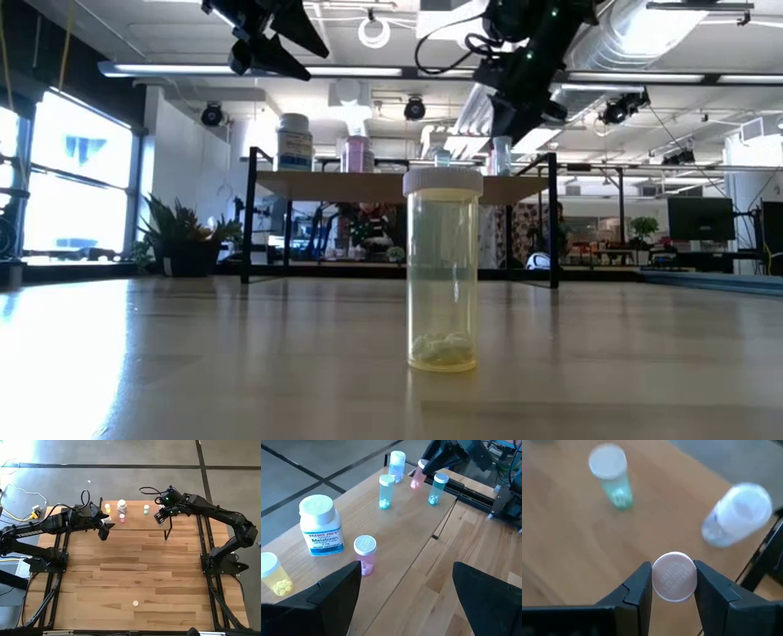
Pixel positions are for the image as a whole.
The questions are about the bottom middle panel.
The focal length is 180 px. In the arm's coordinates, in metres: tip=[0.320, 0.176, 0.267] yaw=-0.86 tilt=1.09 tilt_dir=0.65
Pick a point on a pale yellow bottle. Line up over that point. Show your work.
Pale yellow bottle: pixel (271, 573)
Spot straight below the gripper: (391, 630)
Error right in the picture ≈ -0.130 m
Error up in the picture ≈ 0.035 m
Picture right, in the arm's axes = (cos(yaw), sin(yaw)) = (cos(-0.86), sin(-0.86)) = (0.652, -0.758)
Picture up, in the arm's axes = (-sin(yaw), cos(yaw)) = (0.758, 0.652)
Move = error right × picture right + error up × picture up = -0.130 × (0.652, -0.758) + 0.035 × (0.758, 0.652) = (-0.058, 0.121) m
Goal = tip + move = (0.320, 0.176) + (-0.058, 0.121) = (0.262, 0.297) m
Length of the move = √((-0.058)² + 0.121²) = 0.134 m
Lined up before the move (within 0.02 m)? 0.134 ≥ 0.02, so no
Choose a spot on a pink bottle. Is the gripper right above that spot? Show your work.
Pink bottle: pixel (364, 554)
Spot straight below the gripper: (391, 630)
Error right in the picture ≈ -0.037 m
Error up in the picture ≈ 0.065 m
Picture right, in the arm's axes = (cos(yaw), sin(yaw)) = (cos(-0.86), sin(-0.86)) = (0.652, -0.758)
Picture up, in the arm's axes = (-sin(yaw), cos(yaw)) = (0.758, 0.652)
Move = error right × picture right + error up × picture up = -0.037 × (0.652, -0.758) + 0.065 × (0.758, 0.652) = (0.025, 0.070) m
Goal = tip + move = (0.320, 0.176) + (0.025, 0.070) = (0.345, 0.246) m
Length of the move = √(0.025² + 0.070²) = 0.074 m
Lined up (within 0.02 m)? 0.074 ≥ 0.02, so no
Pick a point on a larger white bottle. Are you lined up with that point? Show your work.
Larger white bottle: pixel (320, 527)
Spot straight below the gripper: (391, 630)
Error right in the picture ≈ -0.096 m
Error up in the picture ≈ 0.098 m
Picture right, in the arm's axes = (cos(yaw), sin(yaw)) = (cos(-0.86), sin(-0.86)) = (0.652, -0.758)
Picture up, in the arm's axes = (-sin(yaw), cos(yaw)) = (0.758, 0.652)
Move = error right × picture right + error up × picture up = -0.096 × (0.652, -0.758) + 0.098 × (0.758, 0.652) = (0.012, 0.137) m
Goal = tip + move = (0.320, 0.176) + (0.012, 0.137) = (0.332, 0.313) m
Length of the move = √(0.012² + 0.137²) = 0.138 m
Lined up (within 0.02 m)? 0.138 ≥ 0.02, so no
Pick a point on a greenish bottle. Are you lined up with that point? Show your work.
Greenish bottle: pixel (437, 488)
Spot straight below the gripper: (391, 630)
Error right in the picture ≈ 0.083 m
Error up in the picture ≈ 0.243 m
Picture right, in the arm's axes = (cos(yaw), sin(yaw)) = (cos(-0.86), sin(-0.86)) = (0.652, -0.758)
Picture up, in the arm's axes = (-sin(yaw), cos(yaw)) = (0.758, 0.652)
Move = error right × picture right + error up × picture up = 0.083 × (0.652, -0.758) + 0.243 × (0.758, 0.652) = (0.238, 0.096) m
Goal = tip + move = (0.320, 0.176) + (0.238, 0.096) = (0.558, 0.272) m
Length of the move = √(0.238² + 0.096²) = 0.257 m
Lined up (within 0.02 m)? 0.257 ≥ 0.02, so no
